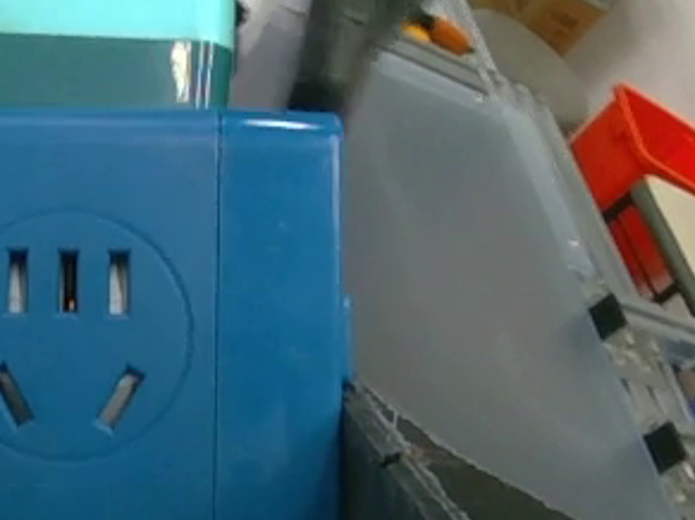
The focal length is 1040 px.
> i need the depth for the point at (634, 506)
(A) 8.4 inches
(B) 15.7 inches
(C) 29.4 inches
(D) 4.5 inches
C
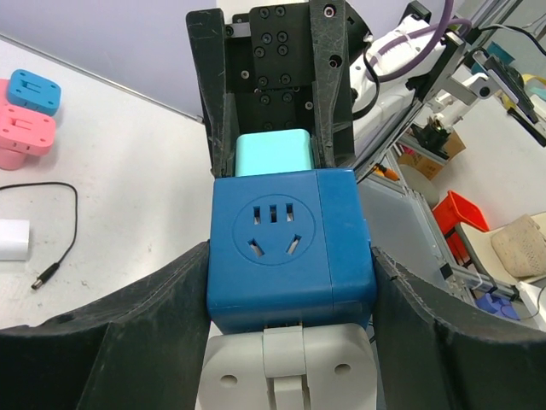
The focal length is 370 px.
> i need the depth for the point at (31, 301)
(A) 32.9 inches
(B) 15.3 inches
B
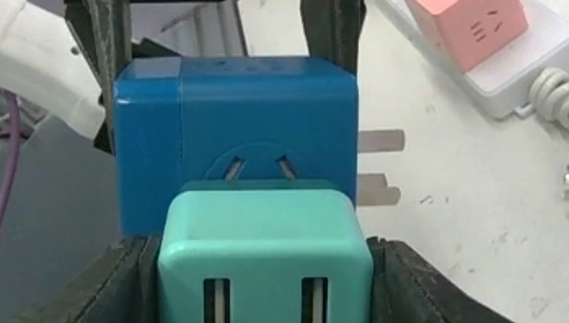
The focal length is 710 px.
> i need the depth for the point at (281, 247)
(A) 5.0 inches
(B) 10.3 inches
A
